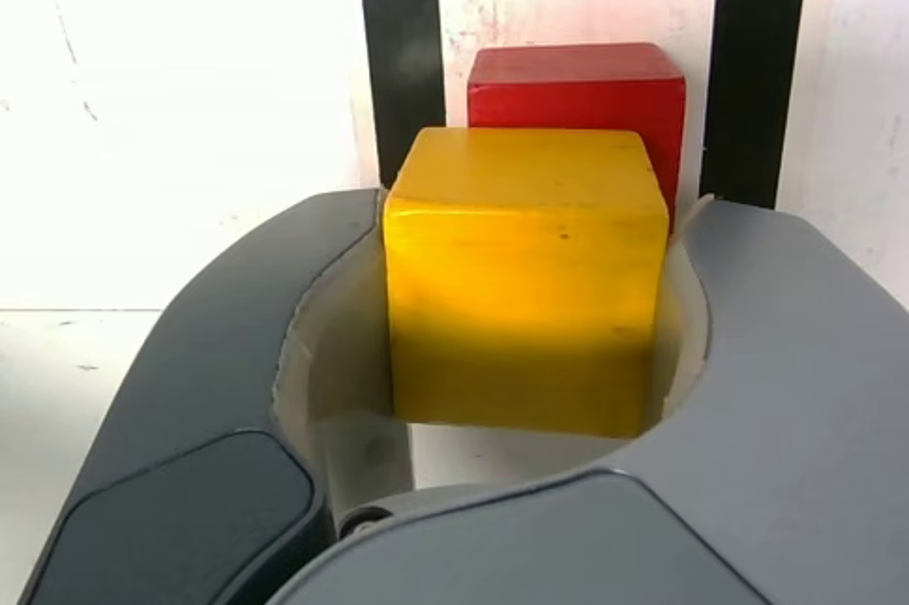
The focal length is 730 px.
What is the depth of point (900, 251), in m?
0.18
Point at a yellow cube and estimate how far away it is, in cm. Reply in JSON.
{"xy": [525, 304], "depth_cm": 10.6}
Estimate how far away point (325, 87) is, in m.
0.18
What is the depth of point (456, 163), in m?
0.12
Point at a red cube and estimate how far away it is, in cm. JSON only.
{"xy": [578, 109], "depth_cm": 13.4}
